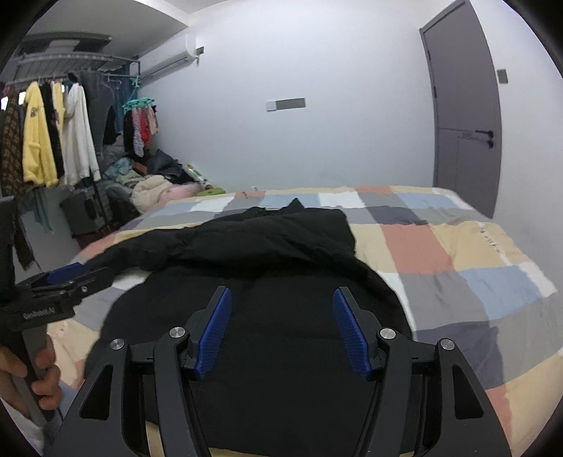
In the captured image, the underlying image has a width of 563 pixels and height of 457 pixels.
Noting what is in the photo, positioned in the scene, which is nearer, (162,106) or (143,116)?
(143,116)

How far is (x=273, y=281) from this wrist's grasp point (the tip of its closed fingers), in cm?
28.1

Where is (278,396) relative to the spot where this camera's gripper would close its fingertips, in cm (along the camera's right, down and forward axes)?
(-0.2, 13.9, 5.8)

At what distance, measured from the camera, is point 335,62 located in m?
1.375

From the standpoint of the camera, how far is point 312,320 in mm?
293

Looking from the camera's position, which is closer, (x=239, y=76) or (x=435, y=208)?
(x=435, y=208)

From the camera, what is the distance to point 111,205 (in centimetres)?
153.7

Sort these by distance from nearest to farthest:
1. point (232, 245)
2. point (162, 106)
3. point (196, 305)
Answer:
point (196, 305), point (232, 245), point (162, 106)

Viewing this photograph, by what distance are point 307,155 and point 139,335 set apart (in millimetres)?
1838

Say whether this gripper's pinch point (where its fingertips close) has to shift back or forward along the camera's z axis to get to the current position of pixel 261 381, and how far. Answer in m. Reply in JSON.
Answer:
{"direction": "forward", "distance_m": 0.075}

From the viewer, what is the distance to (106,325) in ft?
0.964

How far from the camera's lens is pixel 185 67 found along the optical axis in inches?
60.56

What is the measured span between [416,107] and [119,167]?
286.3 cm

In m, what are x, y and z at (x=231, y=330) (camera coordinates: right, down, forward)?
(-0.068, 0.137, 0.282)

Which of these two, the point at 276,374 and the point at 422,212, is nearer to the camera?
the point at 276,374

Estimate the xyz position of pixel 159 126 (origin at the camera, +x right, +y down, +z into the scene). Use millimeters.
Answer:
(-1288, -1161, 1851)

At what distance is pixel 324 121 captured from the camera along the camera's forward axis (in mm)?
1656

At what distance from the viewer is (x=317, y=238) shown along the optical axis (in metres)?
0.430

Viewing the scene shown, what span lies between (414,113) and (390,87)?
31.6cm

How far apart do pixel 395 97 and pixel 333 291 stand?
1.915 m

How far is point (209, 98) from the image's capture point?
5.524ft

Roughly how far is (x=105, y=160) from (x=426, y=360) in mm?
2388

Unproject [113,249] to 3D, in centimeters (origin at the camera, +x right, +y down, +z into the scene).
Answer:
(-47.8, 4.4, 49.1)

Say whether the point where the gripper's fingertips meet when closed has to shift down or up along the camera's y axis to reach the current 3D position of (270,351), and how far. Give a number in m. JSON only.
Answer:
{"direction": "down", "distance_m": 0.111}

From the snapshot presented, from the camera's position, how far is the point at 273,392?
191 mm

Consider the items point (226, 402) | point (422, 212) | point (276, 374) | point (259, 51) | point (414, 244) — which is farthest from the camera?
point (259, 51)

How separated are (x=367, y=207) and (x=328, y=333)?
1.965 feet
